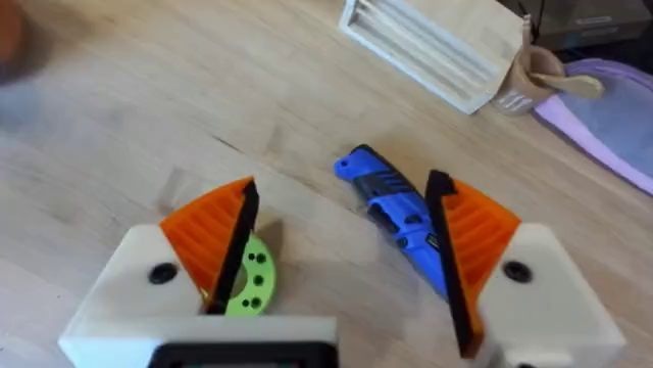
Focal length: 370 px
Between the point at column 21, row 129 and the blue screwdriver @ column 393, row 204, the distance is 35 centimeters.
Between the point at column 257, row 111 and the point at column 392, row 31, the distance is 18 centimeters.
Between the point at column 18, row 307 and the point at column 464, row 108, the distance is 47 centimeters.
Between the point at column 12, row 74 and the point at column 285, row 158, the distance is 27 centimeters.
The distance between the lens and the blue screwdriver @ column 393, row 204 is 35 centimeters.
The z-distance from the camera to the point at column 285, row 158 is 38 centimeters.
